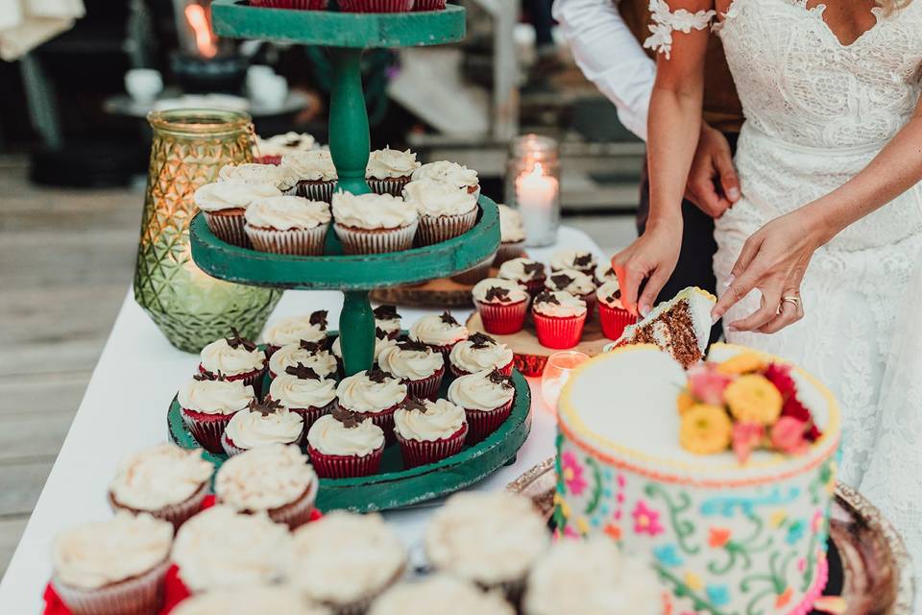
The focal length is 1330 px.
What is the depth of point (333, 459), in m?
1.062
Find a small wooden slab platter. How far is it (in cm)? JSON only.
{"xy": [541, 353], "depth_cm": 133.7}
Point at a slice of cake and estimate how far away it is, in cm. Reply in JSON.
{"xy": [676, 326], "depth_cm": 115.4}
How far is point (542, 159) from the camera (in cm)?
178.5
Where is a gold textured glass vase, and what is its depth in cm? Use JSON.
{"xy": [169, 231], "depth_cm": 132.2}
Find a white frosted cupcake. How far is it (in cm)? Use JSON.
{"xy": [487, 539], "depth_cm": 83.9}
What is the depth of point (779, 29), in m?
1.272
